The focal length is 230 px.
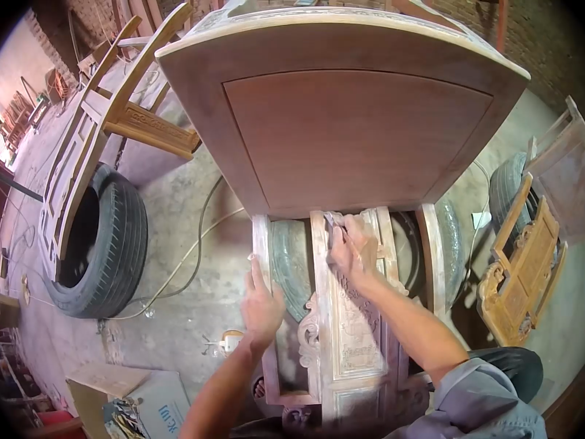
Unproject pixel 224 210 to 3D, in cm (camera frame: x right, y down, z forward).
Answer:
(-22.6, -3.0, 72.0)

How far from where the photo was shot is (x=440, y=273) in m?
0.411

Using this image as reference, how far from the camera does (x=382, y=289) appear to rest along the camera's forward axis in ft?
1.120

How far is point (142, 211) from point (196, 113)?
624mm

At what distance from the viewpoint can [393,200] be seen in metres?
0.456

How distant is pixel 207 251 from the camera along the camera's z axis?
2.222ft

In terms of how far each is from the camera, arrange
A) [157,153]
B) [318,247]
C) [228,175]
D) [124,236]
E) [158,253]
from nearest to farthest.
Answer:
[228,175], [318,247], [124,236], [158,253], [157,153]

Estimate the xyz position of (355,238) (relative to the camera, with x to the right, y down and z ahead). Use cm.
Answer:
(10.8, 3.3, 37.7)

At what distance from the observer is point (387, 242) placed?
441 mm

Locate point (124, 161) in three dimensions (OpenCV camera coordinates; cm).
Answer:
(-79.6, -27.5, 81.7)

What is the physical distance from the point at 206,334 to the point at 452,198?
996mm

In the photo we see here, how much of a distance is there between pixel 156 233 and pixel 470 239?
1.163 meters

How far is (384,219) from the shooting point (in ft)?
1.507

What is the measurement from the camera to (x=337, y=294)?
1.403 ft

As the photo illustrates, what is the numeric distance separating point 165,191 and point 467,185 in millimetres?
1211

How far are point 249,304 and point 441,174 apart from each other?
447mm

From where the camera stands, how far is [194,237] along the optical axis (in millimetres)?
687

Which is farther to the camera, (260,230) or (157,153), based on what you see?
(157,153)

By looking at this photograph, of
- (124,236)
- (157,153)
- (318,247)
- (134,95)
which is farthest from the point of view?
(134,95)

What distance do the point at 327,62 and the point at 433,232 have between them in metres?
0.427

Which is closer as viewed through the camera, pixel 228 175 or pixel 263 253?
pixel 228 175

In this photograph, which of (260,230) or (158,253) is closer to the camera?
(260,230)

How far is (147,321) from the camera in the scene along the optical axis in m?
0.607
